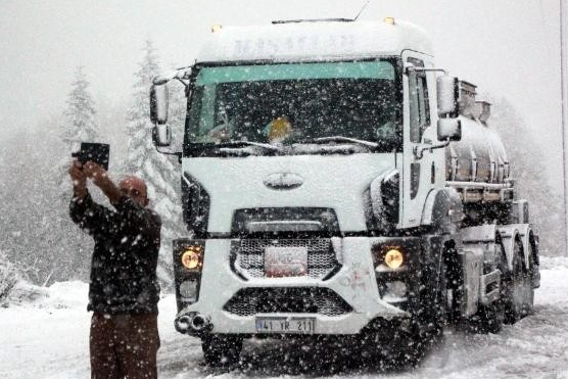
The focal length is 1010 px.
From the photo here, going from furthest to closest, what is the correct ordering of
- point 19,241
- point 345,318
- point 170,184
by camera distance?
1. point 19,241
2. point 170,184
3. point 345,318

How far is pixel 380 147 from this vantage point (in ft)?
30.3

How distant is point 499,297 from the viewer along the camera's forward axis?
12.9m

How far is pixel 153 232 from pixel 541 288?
1482 centimetres

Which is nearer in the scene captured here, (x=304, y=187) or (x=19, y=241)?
(x=304, y=187)

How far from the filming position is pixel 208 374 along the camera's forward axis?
9.79m

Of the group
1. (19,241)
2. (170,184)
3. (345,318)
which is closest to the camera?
(345,318)

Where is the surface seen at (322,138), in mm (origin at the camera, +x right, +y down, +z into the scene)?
(356, -475, 9372)

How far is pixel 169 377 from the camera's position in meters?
9.45

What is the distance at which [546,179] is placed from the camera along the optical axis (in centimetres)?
6894

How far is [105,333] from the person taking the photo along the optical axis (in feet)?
21.0

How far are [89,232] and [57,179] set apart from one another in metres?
43.0

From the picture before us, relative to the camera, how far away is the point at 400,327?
9.35 metres

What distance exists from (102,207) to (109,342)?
2.84ft

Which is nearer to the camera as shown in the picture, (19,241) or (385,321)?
(385,321)

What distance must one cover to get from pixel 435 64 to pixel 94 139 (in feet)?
141

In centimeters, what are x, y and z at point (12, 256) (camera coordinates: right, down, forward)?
(-1579, 392, 5880)

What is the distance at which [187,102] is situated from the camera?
9772mm

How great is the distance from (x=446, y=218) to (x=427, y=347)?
147cm

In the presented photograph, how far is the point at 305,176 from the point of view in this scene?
9.23 meters

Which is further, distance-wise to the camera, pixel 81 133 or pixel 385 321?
pixel 81 133

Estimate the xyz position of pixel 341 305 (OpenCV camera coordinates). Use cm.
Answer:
(53, 106, 922)

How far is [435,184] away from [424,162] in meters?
0.63
